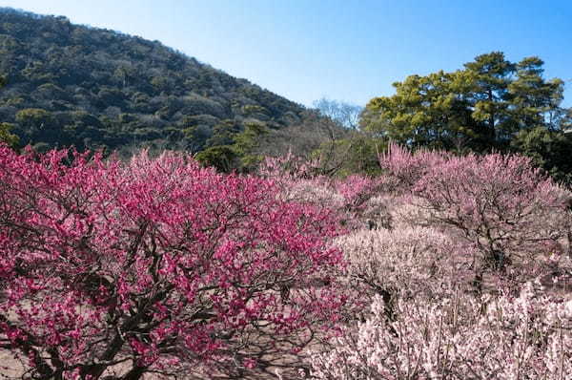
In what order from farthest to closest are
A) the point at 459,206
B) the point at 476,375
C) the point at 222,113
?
the point at 222,113 > the point at 459,206 > the point at 476,375

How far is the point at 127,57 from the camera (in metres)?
66.6

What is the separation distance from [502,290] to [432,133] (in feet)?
85.3

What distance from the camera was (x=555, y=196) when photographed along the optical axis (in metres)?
12.4

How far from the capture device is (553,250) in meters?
10.2

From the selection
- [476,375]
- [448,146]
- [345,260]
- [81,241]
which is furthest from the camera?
[448,146]

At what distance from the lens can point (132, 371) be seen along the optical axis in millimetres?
4230

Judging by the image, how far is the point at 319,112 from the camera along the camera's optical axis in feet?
114

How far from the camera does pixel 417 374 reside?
2771 mm

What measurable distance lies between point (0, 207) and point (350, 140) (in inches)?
911

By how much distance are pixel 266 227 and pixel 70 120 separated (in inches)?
1667

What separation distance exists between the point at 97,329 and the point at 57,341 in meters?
0.85

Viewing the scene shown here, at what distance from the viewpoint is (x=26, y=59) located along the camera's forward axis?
50.4 m

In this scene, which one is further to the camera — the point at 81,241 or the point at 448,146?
the point at 448,146

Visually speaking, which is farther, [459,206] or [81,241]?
[459,206]

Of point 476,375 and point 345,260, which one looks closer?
point 476,375

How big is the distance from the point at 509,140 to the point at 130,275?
2924cm

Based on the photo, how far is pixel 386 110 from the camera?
29.2 meters

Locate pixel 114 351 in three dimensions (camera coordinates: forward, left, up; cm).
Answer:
(400, 192, -181)

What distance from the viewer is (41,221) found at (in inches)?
161

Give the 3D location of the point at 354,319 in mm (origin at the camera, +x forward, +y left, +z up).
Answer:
(5910, -1127, -2136)

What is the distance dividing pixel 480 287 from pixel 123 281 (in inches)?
293

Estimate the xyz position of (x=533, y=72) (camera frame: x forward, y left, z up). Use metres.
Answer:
(26.89, -18.62, 8.86)
